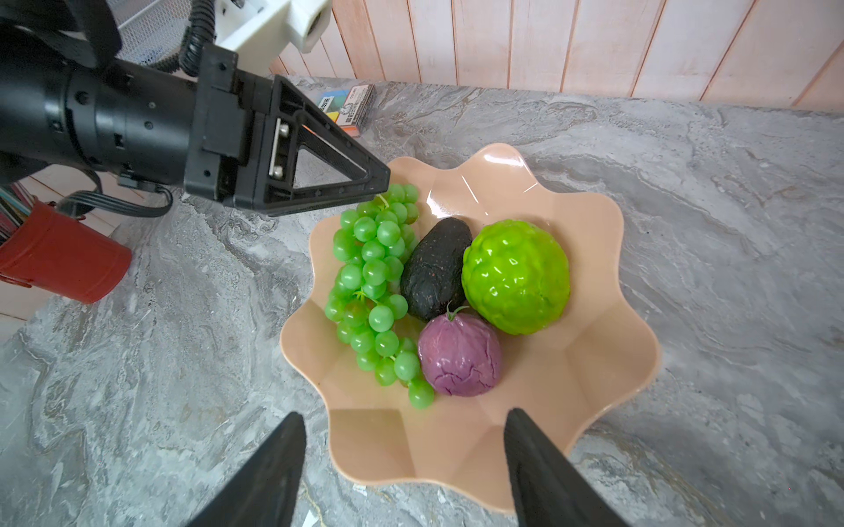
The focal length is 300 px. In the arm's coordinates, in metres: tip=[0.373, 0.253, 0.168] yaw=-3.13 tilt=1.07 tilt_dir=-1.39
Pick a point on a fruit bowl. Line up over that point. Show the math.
Fruit bowl: at (608, 375)
Where the gripper would land: (456, 447)
Gap right in the image: about 0.091 m
Gap up in the image: about 0.033 m
Image right, in the arm's axes = (cos(yaw), sin(yaw)) = (cos(-3.13), sin(-3.13)) = (-1.000, -0.012)
Image up, in the arm's axes = (-sin(yaw), cos(yaw)) = (0.012, -1.000)
Move = gap right * image right + gap up * image up = 0.091 * (-1.000, -0.012) + 0.033 * (0.012, -1.000) = (-0.091, -0.034) m
New position = tip + move = (0.373, 0.253) + (-0.091, -0.034) = (0.282, 0.219) m
Length of the move = sqrt((-0.091)^2 + (-0.034)^2) = 0.097 m
Lined up to begin with (within 0.02 m)? 0.097 >= 0.02, so no
